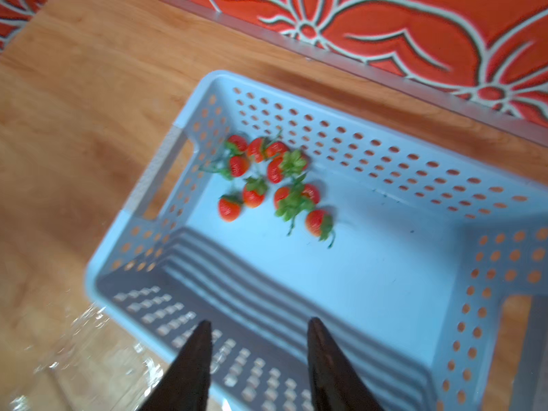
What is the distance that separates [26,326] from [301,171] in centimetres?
36.0

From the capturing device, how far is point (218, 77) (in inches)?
8.51

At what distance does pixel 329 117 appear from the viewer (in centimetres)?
20.5

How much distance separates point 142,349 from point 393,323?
25.3cm

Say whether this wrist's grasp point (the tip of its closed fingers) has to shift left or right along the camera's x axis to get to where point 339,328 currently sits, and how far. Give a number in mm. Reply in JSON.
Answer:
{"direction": "right", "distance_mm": 67}

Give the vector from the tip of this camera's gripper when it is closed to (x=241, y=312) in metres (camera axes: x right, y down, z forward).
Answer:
(-0.029, 0.054, 0.142)

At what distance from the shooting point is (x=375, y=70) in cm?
31.8

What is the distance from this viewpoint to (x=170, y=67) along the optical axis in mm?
333

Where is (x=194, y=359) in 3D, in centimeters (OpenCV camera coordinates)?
(-2.5, 4.5, 7.3)

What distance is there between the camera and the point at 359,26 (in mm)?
307

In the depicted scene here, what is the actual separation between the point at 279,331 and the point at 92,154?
1.063 ft

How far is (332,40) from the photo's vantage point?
335 millimetres

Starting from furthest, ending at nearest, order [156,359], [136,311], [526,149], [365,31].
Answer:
[365,31] → [526,149] → [156,359] → [136,311]

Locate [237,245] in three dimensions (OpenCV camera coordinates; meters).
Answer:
(-0.041, 0.041, 0.256)

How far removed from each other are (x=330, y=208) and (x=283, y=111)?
108 mm

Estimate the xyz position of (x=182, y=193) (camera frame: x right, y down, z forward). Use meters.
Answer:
(-0.097, -0.012, 0.238)

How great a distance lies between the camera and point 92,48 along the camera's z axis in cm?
35.8

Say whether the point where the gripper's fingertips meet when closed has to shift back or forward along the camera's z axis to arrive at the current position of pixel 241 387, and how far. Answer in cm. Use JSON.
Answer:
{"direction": "forward", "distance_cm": 7.3}

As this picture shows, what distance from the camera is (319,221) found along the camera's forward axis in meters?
0.250

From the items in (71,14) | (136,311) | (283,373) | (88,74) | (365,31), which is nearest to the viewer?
(136,311)

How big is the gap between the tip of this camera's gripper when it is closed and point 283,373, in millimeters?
144

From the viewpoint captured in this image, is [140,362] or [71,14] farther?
[71,14]

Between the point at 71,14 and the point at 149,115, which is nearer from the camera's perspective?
the point at 149,115

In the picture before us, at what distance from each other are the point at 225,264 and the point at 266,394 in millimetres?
115

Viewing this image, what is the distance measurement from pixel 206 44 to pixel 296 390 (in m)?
0.414

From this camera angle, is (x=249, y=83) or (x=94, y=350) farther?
(x=94, y=350)

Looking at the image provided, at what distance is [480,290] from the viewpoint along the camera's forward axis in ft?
0.669
